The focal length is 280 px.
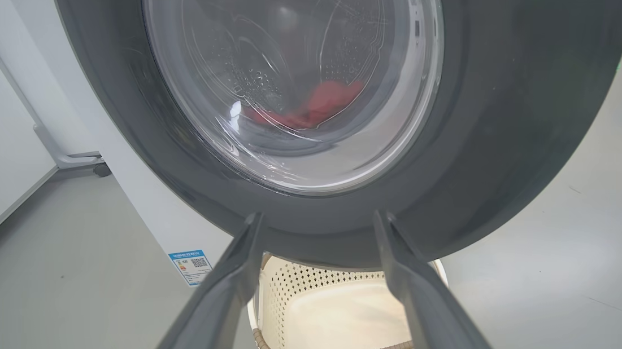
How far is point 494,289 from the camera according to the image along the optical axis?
504mm

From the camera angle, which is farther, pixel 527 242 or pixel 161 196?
pixel 527 242

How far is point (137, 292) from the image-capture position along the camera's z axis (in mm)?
574

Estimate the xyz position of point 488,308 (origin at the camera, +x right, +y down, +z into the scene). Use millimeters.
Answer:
(307, 234, 475)

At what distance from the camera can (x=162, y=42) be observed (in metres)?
0.314

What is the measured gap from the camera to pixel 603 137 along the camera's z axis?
2.884 feet

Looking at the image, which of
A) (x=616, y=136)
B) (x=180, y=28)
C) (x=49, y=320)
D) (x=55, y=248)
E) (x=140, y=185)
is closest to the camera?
(x=180, y=28)

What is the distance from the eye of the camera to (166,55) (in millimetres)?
322

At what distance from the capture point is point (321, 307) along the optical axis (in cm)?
50.5

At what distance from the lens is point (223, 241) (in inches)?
18.93

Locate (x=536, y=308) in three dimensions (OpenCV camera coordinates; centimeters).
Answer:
(38.9, 23.2, 46.7)

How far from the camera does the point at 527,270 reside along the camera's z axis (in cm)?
52.8

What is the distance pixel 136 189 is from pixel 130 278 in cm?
32.0

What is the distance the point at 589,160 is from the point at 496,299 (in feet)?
2.127

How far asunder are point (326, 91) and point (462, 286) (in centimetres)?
43.3

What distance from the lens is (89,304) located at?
1.844ft

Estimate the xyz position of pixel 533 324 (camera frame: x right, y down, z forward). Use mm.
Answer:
(367, 249, 446)

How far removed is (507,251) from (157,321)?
27.80 inches

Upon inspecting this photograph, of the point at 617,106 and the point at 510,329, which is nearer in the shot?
the point at 510,329

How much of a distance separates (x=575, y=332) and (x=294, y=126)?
0.560 meters

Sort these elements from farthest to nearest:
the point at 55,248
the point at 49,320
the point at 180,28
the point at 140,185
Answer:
the point at 55,248 > the point at 49,320 > the point at 140,185 > the point at 180,28

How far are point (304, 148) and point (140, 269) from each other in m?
0.501
